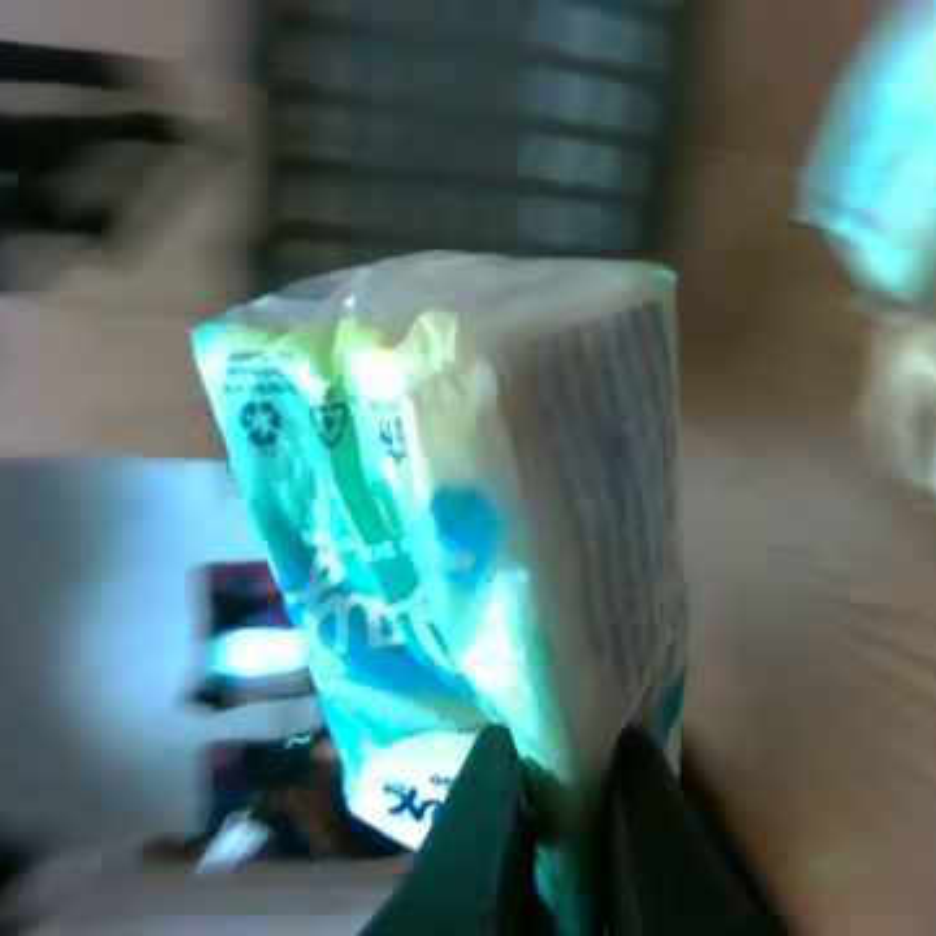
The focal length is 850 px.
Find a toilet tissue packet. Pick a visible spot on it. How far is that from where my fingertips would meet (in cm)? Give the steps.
Where the fingertips would meet: pixel (591, 774), depth ≈ 9.5 cm
Toilet tissue packet: pixel (440, 386), depth ≈ 7.6 cm
Ahead = object depth - fingertip depth = 7.6 - 9.5 = -1.9 cm
Right of the fingertips ≈ -1.4 cm
Down from the fingertips ≈ -4.2 cm
Straight-line distance = √(ahead² + right² + down²) = √((-1.9)² + (-1.4)² + (-4.2)²) = 4.8 cm
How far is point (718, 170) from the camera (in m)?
0.513
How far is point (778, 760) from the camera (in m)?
0.443
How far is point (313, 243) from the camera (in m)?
0.474
